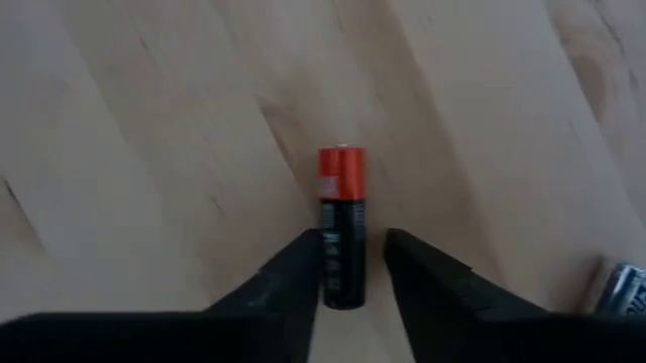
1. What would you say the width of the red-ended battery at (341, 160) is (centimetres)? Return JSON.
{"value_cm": 1.3}
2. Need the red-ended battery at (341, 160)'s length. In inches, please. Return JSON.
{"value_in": 1.9}
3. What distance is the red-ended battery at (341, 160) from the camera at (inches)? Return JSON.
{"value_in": 3.7}
